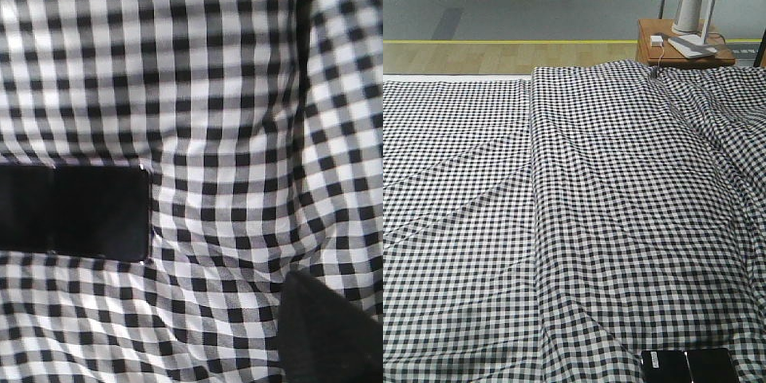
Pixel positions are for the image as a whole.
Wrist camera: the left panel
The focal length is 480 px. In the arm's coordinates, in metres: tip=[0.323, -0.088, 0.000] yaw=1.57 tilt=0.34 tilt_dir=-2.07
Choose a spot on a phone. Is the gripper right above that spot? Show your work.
Phone: at (55, 209)
Where the gripper would land: (231, 171)
Gap right in the picture ≈ -0.138 m
Gap up in the picture ≈ -0.041 m
Picture right, in the arm's axes = (cos(yaw), sin(yaw)) = (cos(1.57), sin(1.57)) = (0.001, 1.000)
Picture up, in the arm's axes = (-sin(yaw), cos(yaw)) = (-1.000, 0.001)
Move = gap right * picture right + gap up * picture up = -0.138 * (0.001, 1.000) + (-0.041) * (-1.000, 0.001) = (0.041, -0.138) m
Target = tip + move = (0.323, -0.088) + (0.041, -0.138) = (0.364, -0.226) m
Length of the move = sqrt(0.041^2 + (-0.138)^2) = 0.144 m
Lined up (within 0.02 m)? 0.144 >= 0.02, so no
